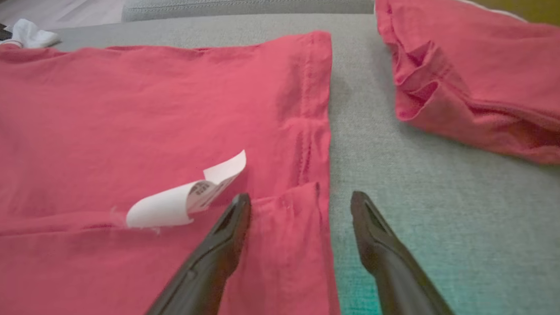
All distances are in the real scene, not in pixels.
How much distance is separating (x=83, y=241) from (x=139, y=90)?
11.0 centimetres

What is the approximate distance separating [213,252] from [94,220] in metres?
0.072

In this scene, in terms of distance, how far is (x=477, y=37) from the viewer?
0.472ft

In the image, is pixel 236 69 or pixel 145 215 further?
pixel 236 69

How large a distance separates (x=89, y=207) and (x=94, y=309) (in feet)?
0.160

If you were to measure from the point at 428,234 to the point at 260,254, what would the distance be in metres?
0.076

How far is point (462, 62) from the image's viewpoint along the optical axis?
13.6 centimetres

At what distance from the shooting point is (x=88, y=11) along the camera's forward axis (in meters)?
1.530

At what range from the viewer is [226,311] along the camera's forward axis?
0.292ft

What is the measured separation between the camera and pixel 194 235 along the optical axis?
10.6 centimetres

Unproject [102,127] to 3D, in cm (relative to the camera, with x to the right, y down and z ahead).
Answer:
(-10.7, -1.8, 15.8)

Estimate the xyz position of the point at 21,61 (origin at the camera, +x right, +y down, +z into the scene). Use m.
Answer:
(-0.213, -0.079, 0.215)

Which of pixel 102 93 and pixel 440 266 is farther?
pixel 102 93

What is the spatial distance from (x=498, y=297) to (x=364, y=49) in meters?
0.197

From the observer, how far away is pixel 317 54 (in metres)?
0.166

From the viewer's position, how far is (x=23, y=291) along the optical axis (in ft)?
0.319

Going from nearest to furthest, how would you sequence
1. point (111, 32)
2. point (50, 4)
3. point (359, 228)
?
point (359, 228), point (111, 32), point (50, 4)

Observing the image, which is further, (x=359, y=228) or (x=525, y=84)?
(x=525, y=84)

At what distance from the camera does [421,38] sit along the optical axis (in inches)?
5.89

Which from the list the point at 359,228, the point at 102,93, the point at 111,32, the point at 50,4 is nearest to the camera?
the point at 359,228

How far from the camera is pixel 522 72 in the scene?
0.425ft

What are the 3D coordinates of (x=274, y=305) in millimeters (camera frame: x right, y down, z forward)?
(-2, 53, 85)

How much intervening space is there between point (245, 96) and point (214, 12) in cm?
37.9
